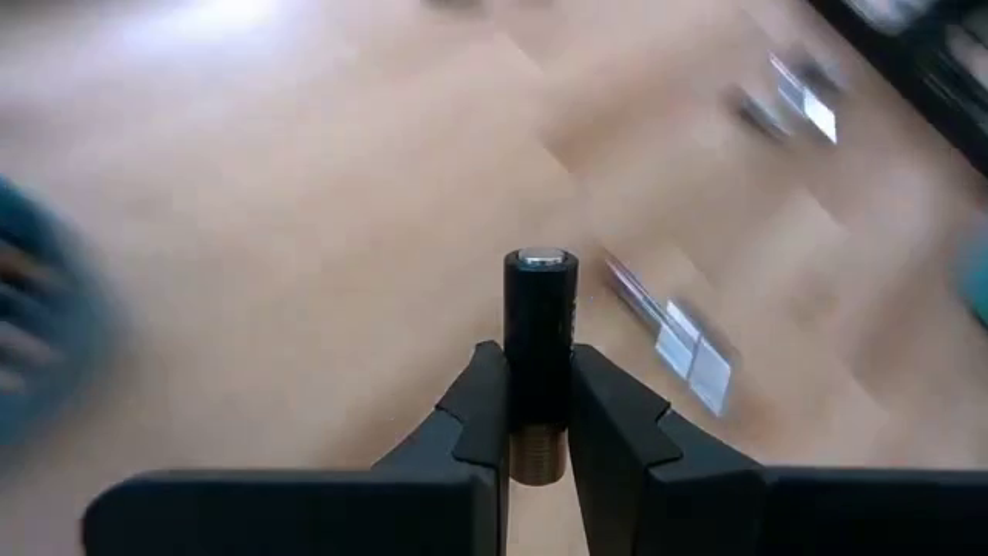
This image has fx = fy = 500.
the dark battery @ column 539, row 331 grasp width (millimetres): 12
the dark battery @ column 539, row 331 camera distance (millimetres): 91
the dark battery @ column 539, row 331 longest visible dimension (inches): 2
